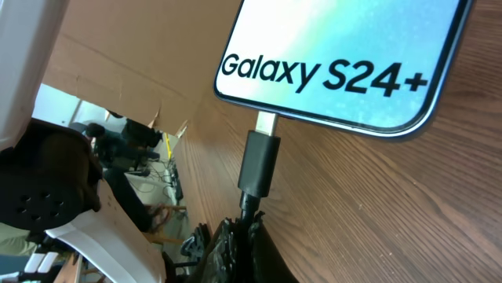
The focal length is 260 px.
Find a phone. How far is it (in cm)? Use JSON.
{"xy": [337, 64], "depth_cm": 6.9}
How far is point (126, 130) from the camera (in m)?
3.427
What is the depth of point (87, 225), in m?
0.266
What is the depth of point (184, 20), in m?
0.736
